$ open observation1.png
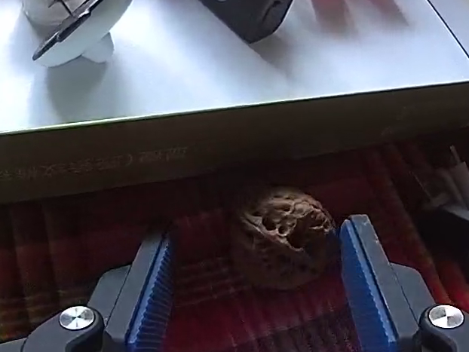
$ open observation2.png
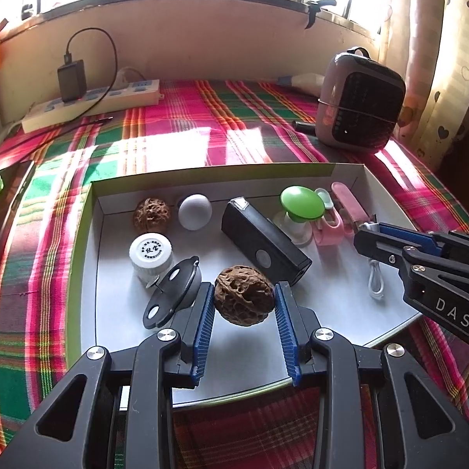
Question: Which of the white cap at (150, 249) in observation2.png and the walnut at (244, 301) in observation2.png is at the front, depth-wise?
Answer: the walnut

